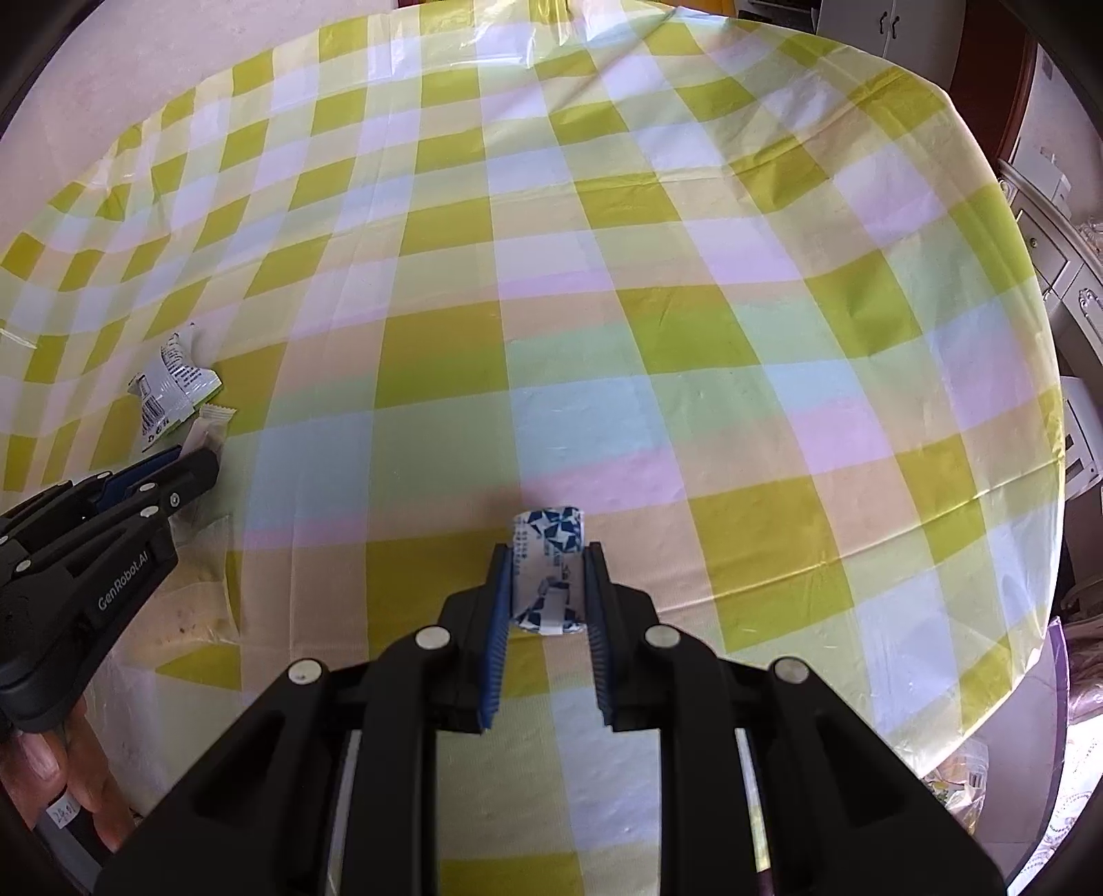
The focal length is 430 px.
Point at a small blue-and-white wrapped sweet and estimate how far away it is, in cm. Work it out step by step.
Location: (550, 579)
Endpoints: (547, 635), (548, 508)
Apparent size = sqrt((548 - 547)^2 + (635 - 508)^2) = 127 px
Actual size ≈ 3.6 cm
Distance = focal length * actual size / apparent size = 430 * 3.6 / 127 = 12.2 cm
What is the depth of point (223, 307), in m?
0.209
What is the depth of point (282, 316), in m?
0.198
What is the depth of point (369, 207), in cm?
24.8
